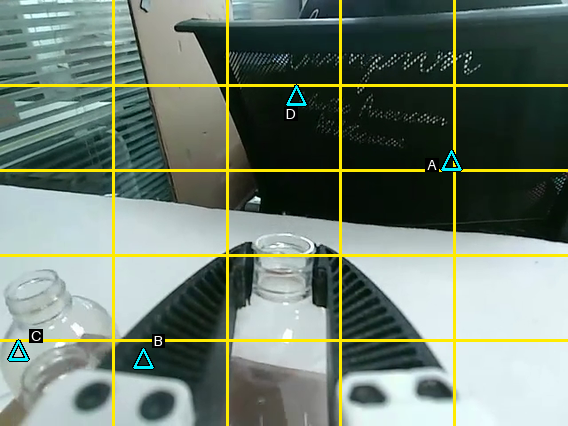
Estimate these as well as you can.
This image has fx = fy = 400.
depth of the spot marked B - 8.7 centimeters
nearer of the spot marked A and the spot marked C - the spot marked C
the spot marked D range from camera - 47.6 centimeters
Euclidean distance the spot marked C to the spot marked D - 39.4 centimeters
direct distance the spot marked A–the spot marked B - 42.2 centimeters
